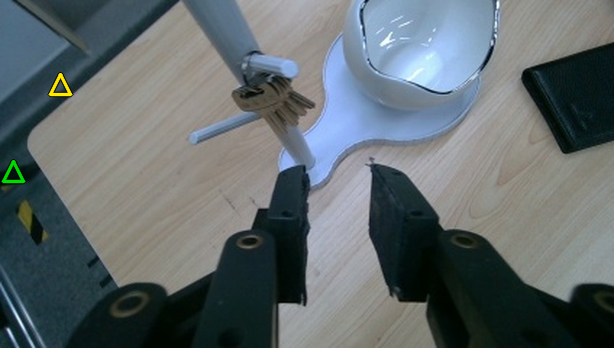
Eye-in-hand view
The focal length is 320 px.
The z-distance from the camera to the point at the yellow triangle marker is 124.2 cm.
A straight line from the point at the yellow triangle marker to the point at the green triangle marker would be 37.2 cm long.
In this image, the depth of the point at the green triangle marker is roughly 114.5 cm.
